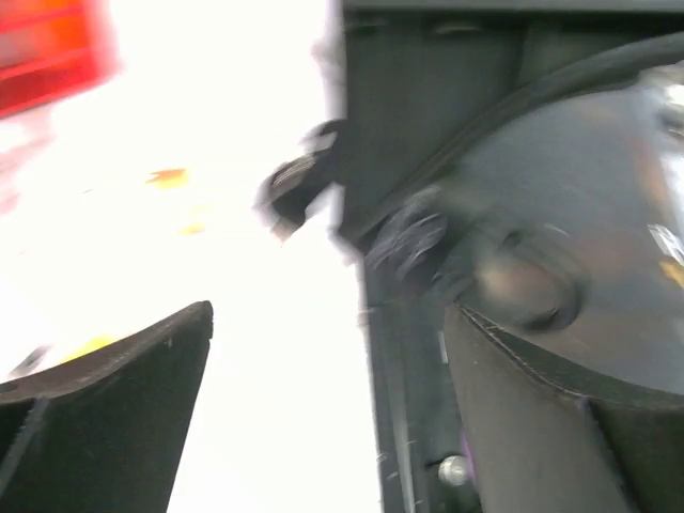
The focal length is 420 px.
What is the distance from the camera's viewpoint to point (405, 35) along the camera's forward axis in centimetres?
11.8

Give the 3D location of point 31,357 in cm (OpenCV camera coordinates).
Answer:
(-27.0, 8.3, 35.7)

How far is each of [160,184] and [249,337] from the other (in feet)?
0.578

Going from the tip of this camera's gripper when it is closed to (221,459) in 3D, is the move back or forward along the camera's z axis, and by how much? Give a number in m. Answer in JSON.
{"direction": "forward", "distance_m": 0.234}

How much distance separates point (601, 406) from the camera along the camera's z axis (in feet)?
0.196

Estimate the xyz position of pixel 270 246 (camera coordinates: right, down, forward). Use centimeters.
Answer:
(-7.7, -1.6, 43.6)

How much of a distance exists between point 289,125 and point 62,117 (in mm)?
223

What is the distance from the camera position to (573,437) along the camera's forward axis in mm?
66

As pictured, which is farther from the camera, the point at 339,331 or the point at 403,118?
the point at 339,331

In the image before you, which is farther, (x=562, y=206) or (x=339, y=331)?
(x=562, y=206)

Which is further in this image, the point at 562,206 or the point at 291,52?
the point at 562,206

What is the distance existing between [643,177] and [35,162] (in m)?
0.770

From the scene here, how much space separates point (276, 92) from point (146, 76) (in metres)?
0.135

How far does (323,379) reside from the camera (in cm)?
42.4

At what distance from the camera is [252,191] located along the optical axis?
44.2cm

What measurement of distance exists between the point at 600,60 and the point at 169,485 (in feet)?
0.530

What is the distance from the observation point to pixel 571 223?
1.829ft

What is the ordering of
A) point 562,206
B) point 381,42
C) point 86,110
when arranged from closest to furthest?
point 381,42
point 86,110
point 562,206

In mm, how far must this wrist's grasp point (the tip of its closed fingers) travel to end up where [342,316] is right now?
296

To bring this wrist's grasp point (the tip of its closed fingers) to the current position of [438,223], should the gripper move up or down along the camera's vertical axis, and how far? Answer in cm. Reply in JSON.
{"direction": "up", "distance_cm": 3.3}

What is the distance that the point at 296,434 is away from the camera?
0.406 meters

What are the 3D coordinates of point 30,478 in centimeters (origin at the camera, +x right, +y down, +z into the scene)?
(-5.0, 3.4, 6.6)

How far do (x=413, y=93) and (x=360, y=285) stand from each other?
1.119 ft

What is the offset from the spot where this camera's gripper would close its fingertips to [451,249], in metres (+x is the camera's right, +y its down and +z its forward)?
(0.046, -0.023, 0.006)

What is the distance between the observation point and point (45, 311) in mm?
366

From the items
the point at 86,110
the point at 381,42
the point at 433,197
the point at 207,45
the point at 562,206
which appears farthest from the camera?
the point at 562,206

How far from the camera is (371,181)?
144 millimetres
